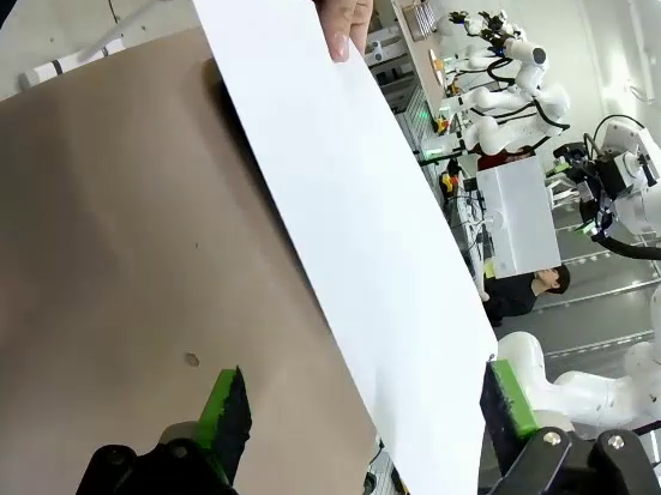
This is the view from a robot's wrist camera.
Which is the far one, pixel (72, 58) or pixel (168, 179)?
pixel (72, 58)
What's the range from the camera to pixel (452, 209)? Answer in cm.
240.3
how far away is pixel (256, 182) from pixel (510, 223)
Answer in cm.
205.5
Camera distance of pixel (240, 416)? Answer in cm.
12.6
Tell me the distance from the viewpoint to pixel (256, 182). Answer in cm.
46.4
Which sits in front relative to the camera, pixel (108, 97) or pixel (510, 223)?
pixel (108, 97)
